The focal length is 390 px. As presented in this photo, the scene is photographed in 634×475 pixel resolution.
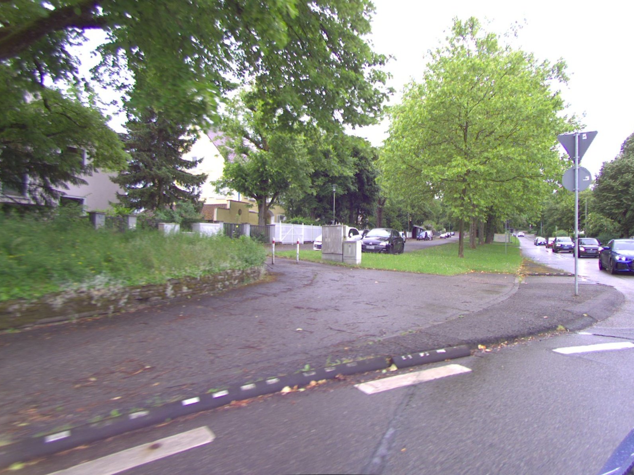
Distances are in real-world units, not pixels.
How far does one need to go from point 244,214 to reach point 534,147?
24164 mm

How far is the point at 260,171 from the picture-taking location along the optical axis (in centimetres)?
2865

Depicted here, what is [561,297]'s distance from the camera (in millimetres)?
8565

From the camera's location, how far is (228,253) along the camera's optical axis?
9.74 metres

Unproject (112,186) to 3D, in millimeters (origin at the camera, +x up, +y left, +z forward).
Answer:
(2990, 12452, 24512)

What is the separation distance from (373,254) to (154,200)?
12474mm

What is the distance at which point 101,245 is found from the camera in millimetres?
7144

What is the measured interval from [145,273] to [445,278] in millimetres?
8673

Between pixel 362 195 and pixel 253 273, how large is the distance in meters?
44.5

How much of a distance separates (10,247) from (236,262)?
4078 millimetres

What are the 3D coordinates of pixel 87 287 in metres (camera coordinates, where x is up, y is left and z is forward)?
(-0.71, 3.37, 5.94)

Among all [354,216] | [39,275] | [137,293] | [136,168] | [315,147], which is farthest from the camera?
[354,216]

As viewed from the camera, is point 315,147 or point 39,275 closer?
point 39,275

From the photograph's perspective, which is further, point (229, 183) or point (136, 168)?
point (229, 183)

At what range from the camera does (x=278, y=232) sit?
101 ft

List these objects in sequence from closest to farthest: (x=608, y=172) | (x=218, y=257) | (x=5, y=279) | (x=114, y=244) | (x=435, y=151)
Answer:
(x=5, y=279) < (x=114, y=244) < (x=218, y=257) < (x=435, y=151) < (x=608, y=172)

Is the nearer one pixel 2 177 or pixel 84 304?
pixel 84 304

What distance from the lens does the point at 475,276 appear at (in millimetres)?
13750

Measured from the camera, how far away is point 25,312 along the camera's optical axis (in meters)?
5.33

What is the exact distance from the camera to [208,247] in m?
9.55

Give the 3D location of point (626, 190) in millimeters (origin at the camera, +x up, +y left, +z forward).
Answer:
(4944, -34295, 42199)

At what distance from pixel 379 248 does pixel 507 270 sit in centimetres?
589

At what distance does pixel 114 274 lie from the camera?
6327 mm
